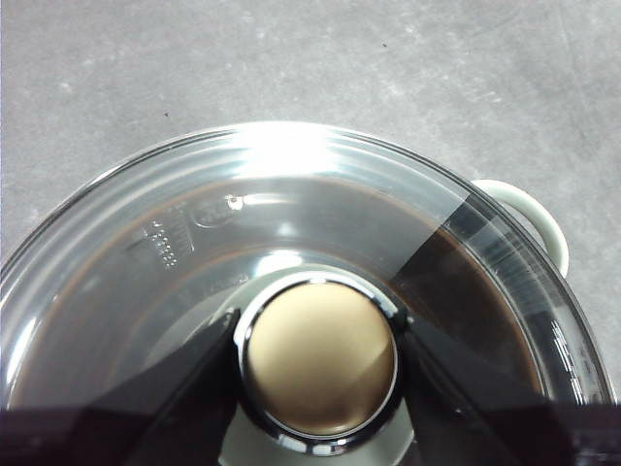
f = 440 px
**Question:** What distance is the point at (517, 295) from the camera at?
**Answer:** approximately 19.7 cm

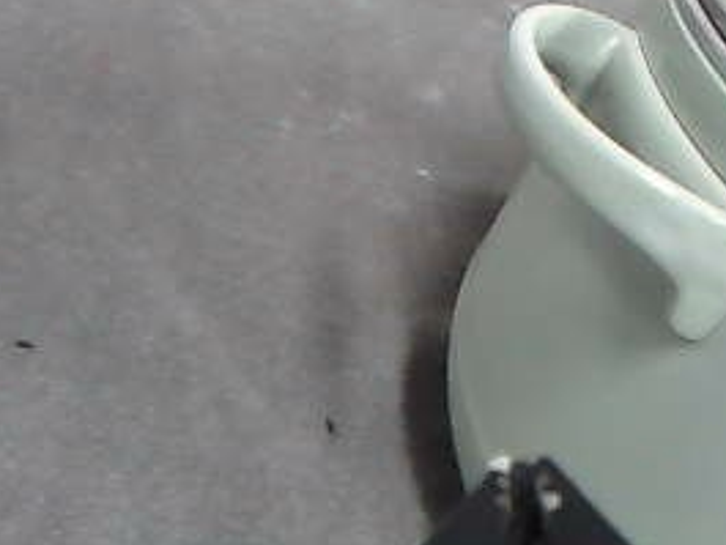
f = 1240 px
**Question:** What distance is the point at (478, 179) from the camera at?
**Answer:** approximately 43.4 cm

